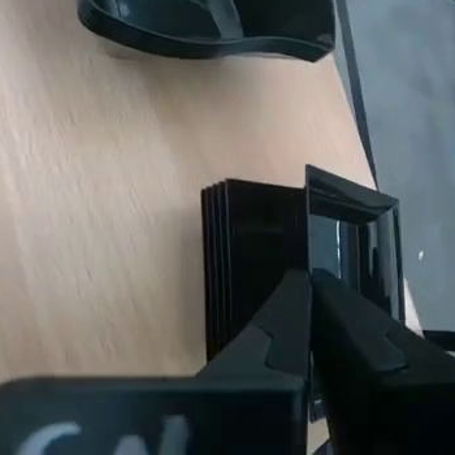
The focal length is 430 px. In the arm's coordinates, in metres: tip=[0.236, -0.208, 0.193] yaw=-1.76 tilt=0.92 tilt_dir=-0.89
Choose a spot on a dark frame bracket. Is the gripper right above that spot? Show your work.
Dark frame bracket: pixel (256, 252)
Where the gripper would land: (205, 304)
Error right in the image ~ 0.002 m
Error up in the image ~ 0.014 m
Image right, in the arm's axes = (cos(yaw), sin(yaw)) = (cos(-1.76), sin(-1.76)) = (-0.188, -0.982)
Image up, in the arm's axes = (-sin(yaw), cos(yaw)) = (0.982, -0.188)
Move = error right * image right + error up * image up = 0.002 * (-0.188, -0.982) + 0.014 * (0.982, -0.188) = (0.013, -0.005) m
Goal = tip + move = (0.236, -0.208) + (0.013, -0.005) = (0.249, -0.213) m
Distance to move = sqrt(0.013**2 + (-0.005)**2) = 0.014 m
Lined up (within 0.02 m)? 0.014 < 0.02, so yes
